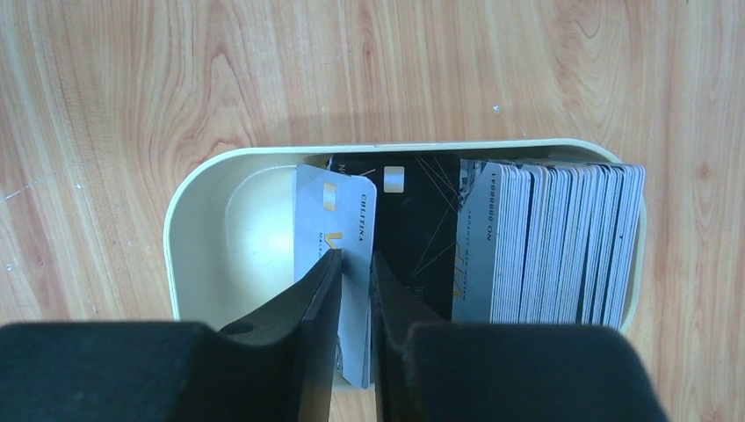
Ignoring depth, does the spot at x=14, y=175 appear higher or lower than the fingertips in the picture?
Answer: higher
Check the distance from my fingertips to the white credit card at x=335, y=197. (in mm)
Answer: 26
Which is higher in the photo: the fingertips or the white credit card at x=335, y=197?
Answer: the white credit card at x=335, y=197
